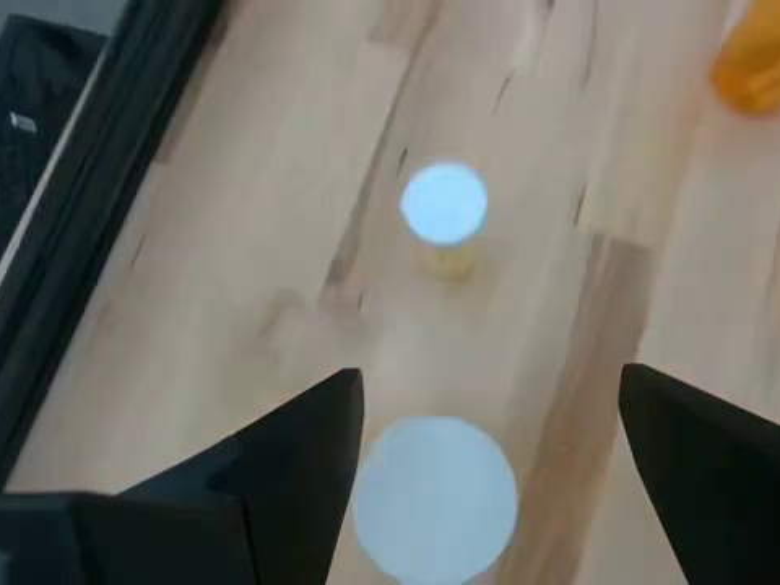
Operator: What width must the gripper clear to close on the white cap @ x=444, y=194?
Robot: 1.1 inches
Operator: depth from camera for the white cap @ x=444, y=194
(a) 6.5 inches (b) 1.5 inches (c) 0.7 inches (d) 3.1 inches
Robot: (a)
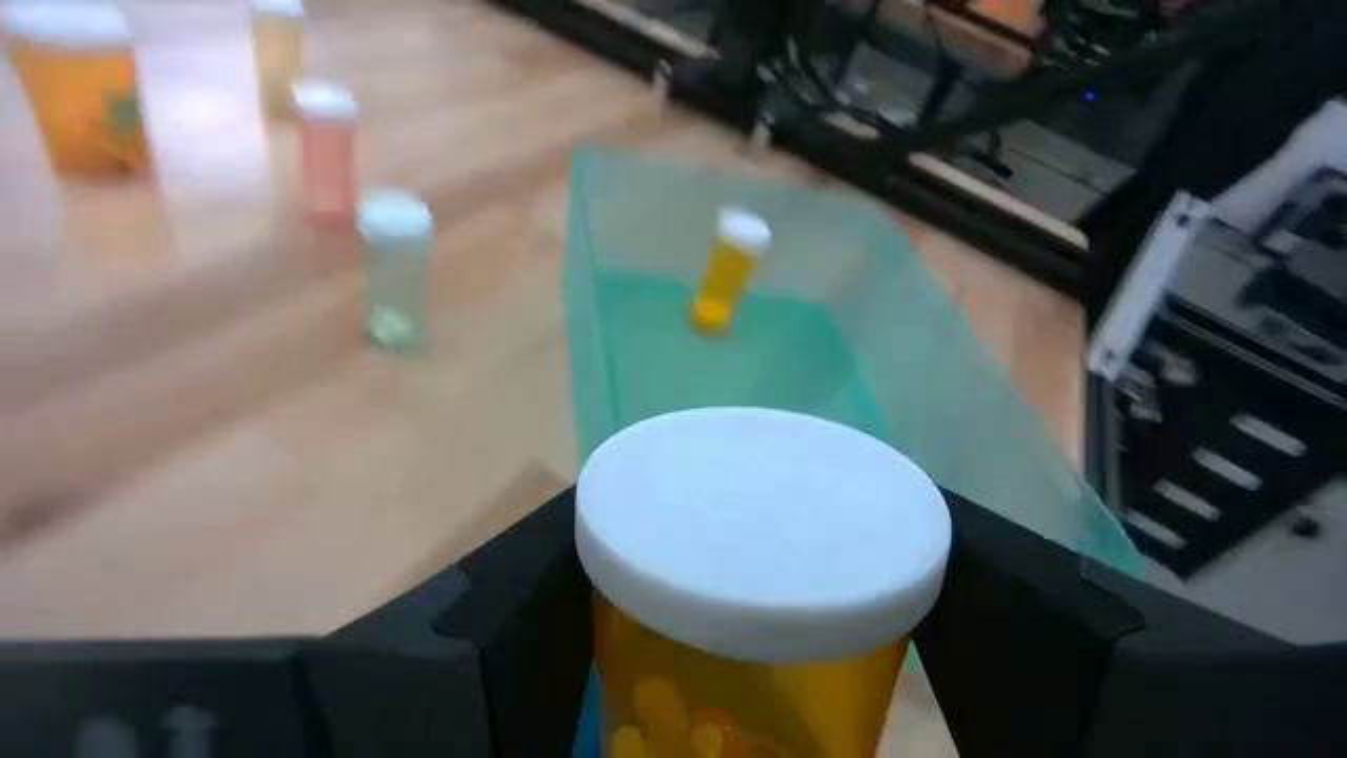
Operator: What width must the gripper clear to close on the round white cap @ x=765, y=523?
(a) 7.5 inches (b) 3.5 inches (c) 1.7 inches
Robot: (c)
Operator: depth from camera for the round white cap @ x=765, y=523
(a) 2.0 inches (b) 3.0 inches (c) 1.3 inches
Robot: (b)
